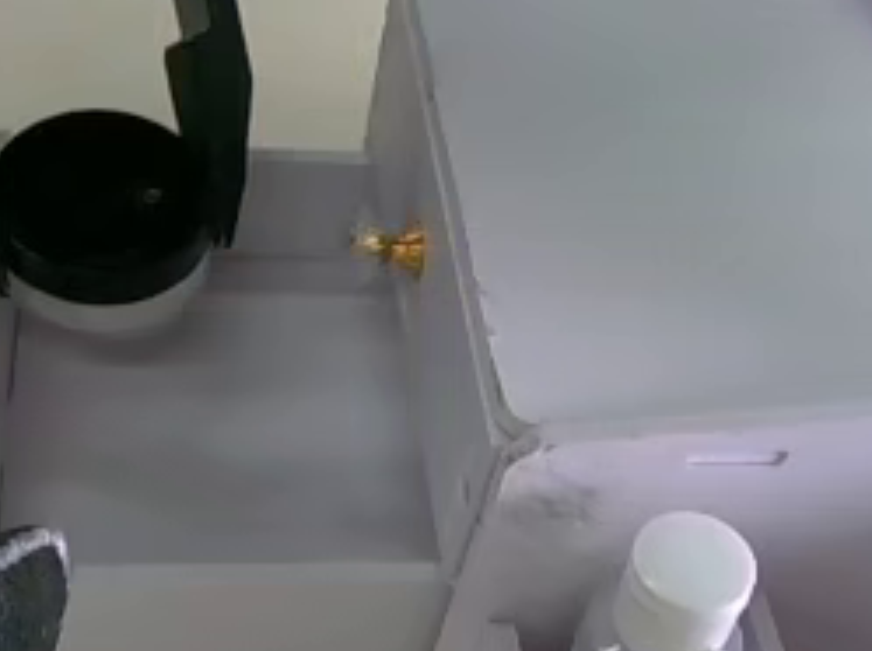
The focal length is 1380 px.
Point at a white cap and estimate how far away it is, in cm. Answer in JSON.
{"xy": [691, 575], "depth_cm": 24.2}
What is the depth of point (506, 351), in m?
0.261
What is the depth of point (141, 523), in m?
0.357
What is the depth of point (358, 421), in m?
0.382
